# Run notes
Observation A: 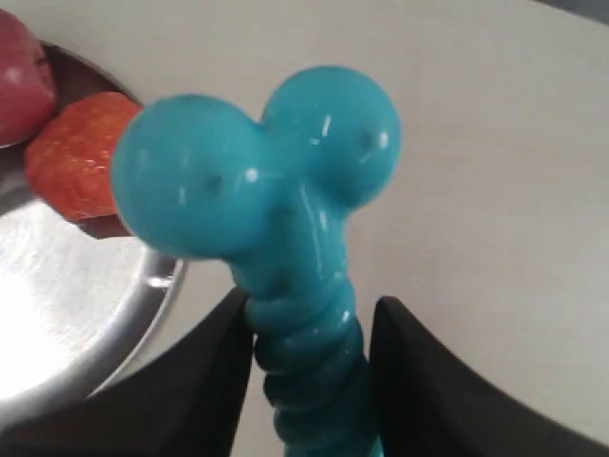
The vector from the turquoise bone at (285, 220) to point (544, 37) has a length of forty-eight centimetres.
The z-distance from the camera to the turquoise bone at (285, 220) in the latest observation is nine centimetres.
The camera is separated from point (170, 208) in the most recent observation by eight centimetres.
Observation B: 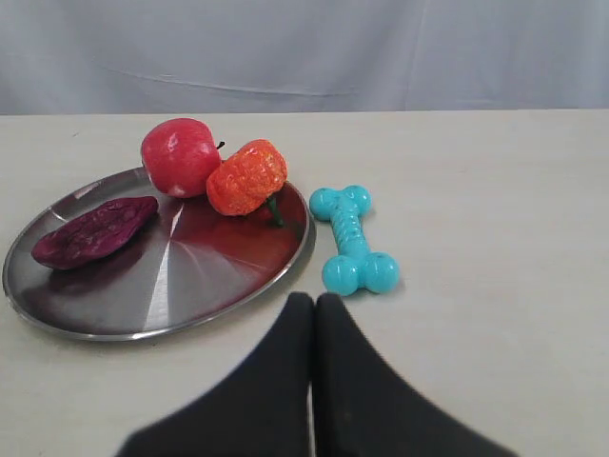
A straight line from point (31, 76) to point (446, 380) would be one hundred six centimetres long.
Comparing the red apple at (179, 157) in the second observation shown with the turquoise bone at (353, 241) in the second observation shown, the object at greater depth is the red apple.
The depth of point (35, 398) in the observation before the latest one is twenty-nine centimetres.
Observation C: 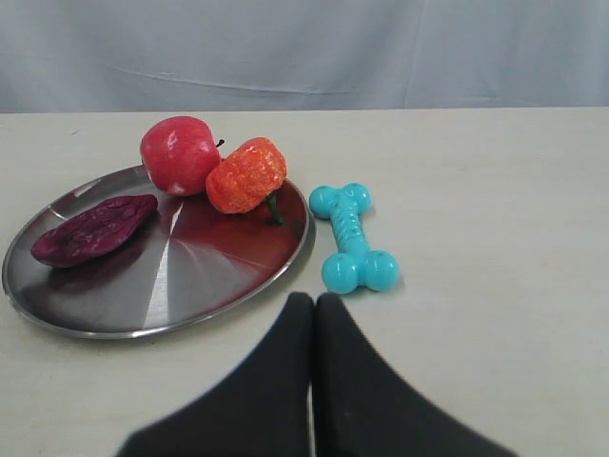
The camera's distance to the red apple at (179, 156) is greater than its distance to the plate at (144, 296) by eight centimetres.
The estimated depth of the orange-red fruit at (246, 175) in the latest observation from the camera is forty-four centimetres.
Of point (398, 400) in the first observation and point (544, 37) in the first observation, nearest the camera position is point (398, 400) in the first observation.
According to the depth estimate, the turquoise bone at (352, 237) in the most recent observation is thirty-nine centimetres from the camera.
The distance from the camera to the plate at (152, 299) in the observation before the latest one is thirty-eight centimetres.
